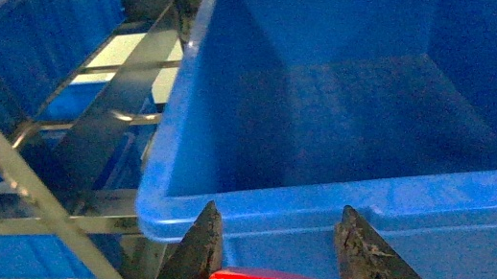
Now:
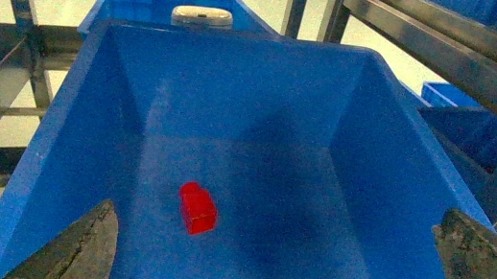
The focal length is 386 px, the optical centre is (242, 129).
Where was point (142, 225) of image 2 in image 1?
[287, 144]
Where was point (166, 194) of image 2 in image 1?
[307, 117]
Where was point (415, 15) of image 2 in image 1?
out of view
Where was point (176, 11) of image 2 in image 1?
out of view
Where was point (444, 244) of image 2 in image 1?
on the gripper
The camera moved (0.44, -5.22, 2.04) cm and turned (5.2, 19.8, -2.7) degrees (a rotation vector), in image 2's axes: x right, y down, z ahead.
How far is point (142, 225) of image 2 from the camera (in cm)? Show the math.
Same point in image 1: (287, 144)
Lens distortion: small
Corrected for the turn = (287, 144) rotated by (-5.2, -19.8, 2.7) degrees = (150, 179)
Disparity in y = 179 - 225 = -46 px
Pixels from centre = 179 - 129 = 50 px
Depth = (focal length * move down - pixels from centre * move ahead) / disparity = (386 * (-5.22) - 50 * 2.04) / (-46) = (-2014.92 - 102) / (-46) = -2116.92 / (-46) = 46.0 cm
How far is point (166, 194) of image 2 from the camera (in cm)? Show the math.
Same point in image 1: (307, 117)
Lens distortion: small
Corrected for the turn = (307, 117) rotated by (-5.2, -19.8, 2.7) degrees = (172, 152)
Disparity in y = 152 - 194 = -42 px
Pixels from centre = 152 - 129 = 23 px
Depth = (focal length * move down - pixels from centre * move ahead) / disparity = (386 * (-5.22) - 23 * 2.04) / (-42) = (-2014.92 - 46.92) / (-42) = -2061.84 / (-42) = 49.1 cm
